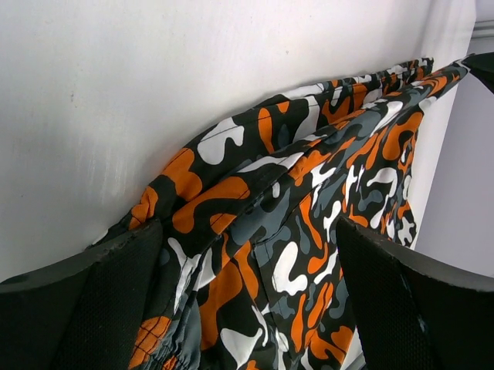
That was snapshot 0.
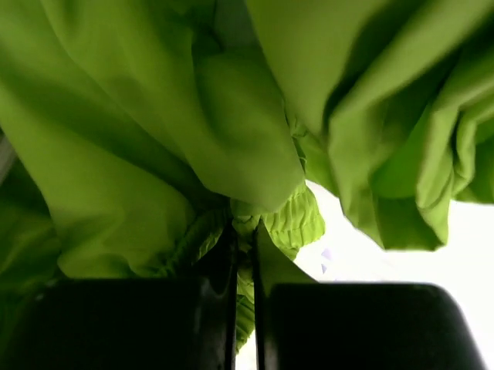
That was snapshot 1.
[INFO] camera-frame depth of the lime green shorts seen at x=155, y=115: 10 cm
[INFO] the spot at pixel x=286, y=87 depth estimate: 10 cm
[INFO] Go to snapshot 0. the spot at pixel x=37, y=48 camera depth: 10 cm
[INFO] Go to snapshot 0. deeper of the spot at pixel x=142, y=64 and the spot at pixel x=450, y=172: the spot at pixel x=450, y=172
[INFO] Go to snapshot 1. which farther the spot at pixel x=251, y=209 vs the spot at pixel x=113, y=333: the spot at pixel x=251, y=209
